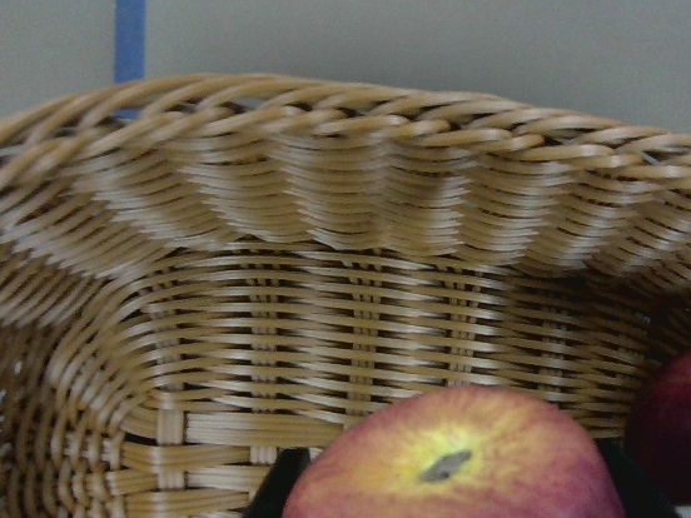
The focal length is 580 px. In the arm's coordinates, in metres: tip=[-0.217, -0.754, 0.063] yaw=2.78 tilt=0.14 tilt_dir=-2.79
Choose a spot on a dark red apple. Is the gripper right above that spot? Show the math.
Dark red apple: pixel (477, 471)
Spot straight below the gripper: (446, 468)
Gap right in the image ≈ 0.003 m
Gap up in the image ≈ 0.009 m
Image right, in the arm's axes = (cos(yaw), sin(yaw)) = (cos(2.78), sin(2.78)) = (-0.935, 0.354)
Image up, in the arm's axes = (-sin(yaw), cos(yaw)) = (-0.354, -0.935)
Move = gap right × image right + gap up × image up = 0.003 × (-0.935, 0.354) + 0.009 × (-0.354, -0.935) = (-0.006, -0.007) m
Target = tip + move = (-0.217, -0.754) + (-0.006, -0.007) = (-0.223, -0.761) m
Distance to move = √((-0.006)² + (-0.007)²) = 0.009 m
Lined up (within 0.02 m)? 0.009 < 0.02, so yes
